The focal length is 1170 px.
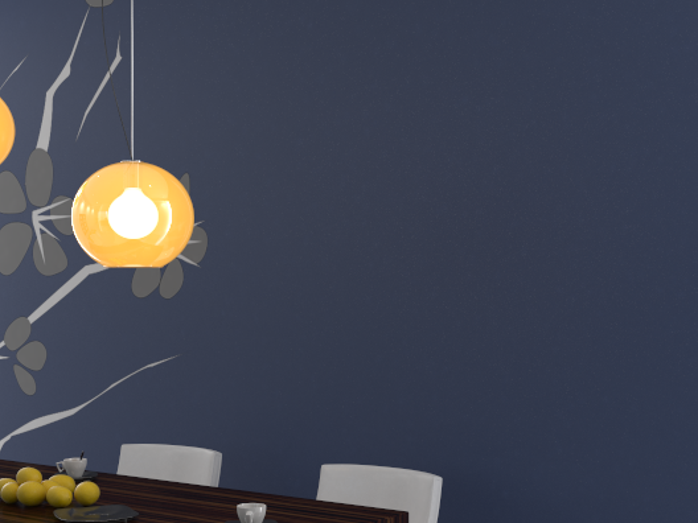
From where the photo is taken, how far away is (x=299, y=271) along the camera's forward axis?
5.02m

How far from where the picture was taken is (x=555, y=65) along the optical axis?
4350 millimetres

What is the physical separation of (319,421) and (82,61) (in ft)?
7.33

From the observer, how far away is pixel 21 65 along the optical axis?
20.0ft

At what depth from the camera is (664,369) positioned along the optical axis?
408cm

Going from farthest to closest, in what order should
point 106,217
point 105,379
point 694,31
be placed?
point 105,379, point 694,31, point 106,217

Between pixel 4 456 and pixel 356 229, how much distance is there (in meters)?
2.54

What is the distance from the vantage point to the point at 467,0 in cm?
457

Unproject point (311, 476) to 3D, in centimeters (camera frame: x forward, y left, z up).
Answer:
(496, 16, -92)

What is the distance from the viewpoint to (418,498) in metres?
4.15

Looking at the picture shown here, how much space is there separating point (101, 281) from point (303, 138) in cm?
139

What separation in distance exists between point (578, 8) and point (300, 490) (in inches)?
89.1

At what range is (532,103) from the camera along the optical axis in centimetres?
440

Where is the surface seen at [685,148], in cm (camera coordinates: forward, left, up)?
(406, -115, 38)

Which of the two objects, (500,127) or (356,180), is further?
(356,180)

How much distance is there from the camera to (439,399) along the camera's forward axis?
181 inches

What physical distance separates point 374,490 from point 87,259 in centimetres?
221

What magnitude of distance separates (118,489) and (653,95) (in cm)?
229

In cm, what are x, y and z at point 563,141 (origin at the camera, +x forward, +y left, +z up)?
(432, -78, 43)

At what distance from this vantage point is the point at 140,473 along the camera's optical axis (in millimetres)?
4938

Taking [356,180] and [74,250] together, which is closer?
[356,180]

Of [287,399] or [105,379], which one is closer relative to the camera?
[287,399]

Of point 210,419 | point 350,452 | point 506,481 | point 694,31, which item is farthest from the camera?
point 210,419
